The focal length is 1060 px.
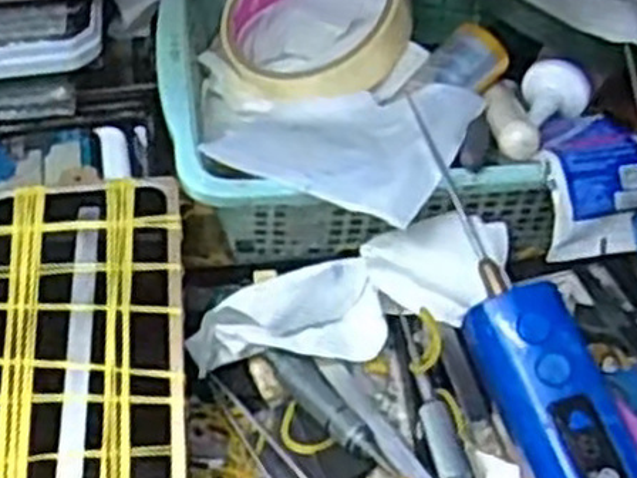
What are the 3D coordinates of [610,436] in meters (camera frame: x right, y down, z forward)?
(0.097, 0.066, 0.368)

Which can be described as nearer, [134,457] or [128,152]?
[134,457]

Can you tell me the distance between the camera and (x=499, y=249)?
0.446 m

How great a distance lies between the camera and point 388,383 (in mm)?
441

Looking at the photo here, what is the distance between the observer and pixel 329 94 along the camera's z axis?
1.572 ft

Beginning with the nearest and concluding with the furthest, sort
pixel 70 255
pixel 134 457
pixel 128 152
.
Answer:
pixel 134 457, pixel 70 255, pixel 128 152

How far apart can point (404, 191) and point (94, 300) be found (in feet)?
0.417

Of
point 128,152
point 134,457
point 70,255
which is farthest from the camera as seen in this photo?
point 128,152

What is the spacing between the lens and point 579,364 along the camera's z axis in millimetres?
378

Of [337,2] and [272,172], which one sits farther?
[337,2]

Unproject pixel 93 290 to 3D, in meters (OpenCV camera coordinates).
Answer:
(-0.088, 0.020, 0.405)

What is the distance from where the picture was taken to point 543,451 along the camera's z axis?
372 millimetres

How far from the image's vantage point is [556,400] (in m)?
0.371

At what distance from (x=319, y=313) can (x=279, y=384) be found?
1.32 inches

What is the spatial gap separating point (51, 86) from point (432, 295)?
0.203m

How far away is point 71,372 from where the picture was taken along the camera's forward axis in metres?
0.383

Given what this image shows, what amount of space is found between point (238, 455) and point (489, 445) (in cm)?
9.7

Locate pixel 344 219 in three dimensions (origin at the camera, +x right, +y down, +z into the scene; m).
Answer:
(0.011, -0.008, 0.455)

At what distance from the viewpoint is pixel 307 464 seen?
0.414 metres

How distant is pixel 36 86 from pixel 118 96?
0.047 m

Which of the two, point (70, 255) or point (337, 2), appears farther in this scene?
point (337, 2)

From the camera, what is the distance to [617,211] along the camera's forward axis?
42.2cm
